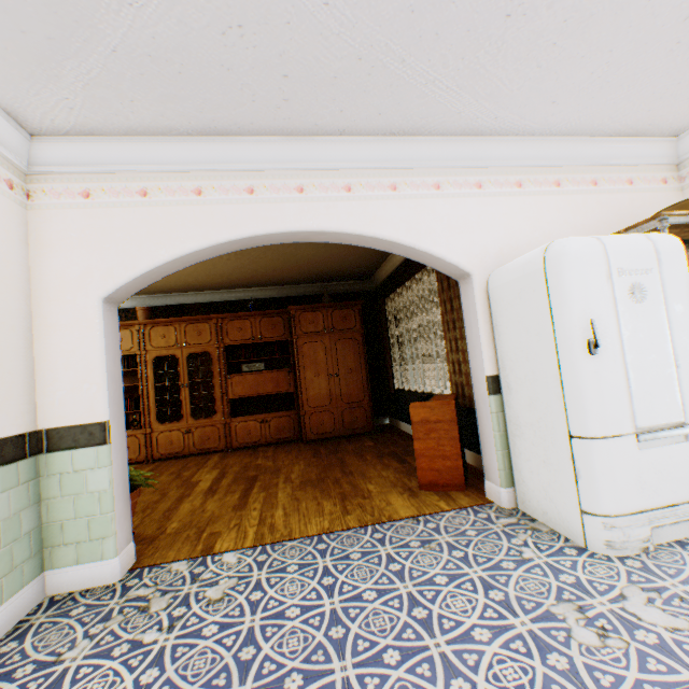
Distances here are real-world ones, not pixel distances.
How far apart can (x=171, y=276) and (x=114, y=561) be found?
15.1ft

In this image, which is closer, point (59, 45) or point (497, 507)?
point (59, 45)

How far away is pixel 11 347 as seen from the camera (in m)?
2.26

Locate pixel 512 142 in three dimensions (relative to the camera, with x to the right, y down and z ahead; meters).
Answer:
(1.51, -1.81, 3.09)

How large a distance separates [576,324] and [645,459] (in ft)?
3.11

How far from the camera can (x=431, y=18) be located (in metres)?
1.93

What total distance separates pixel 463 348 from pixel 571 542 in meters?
2.07

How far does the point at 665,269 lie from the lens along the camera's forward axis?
2.32 m

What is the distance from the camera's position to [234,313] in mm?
6590

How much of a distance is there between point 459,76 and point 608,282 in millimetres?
1706

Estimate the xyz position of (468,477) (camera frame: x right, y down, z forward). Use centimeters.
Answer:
(135, 144, 373)

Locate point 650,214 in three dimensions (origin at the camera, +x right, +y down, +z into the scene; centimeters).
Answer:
(301, -128, 339)

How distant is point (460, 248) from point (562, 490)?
203 cm

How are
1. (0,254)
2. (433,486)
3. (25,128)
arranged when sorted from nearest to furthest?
(0,254) → (25,128) → (433,486)

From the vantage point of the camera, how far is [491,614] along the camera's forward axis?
1750 mm

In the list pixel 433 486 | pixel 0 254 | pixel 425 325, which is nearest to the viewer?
pixel 0 254

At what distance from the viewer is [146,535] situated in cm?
314

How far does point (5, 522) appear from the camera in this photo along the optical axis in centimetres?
209

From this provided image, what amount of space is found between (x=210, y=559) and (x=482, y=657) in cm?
196

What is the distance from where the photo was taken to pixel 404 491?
353 cm

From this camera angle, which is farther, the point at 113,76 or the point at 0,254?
the point at 0,254

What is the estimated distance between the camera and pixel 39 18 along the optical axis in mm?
1711

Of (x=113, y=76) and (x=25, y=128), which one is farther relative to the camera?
(x=25, y=128)
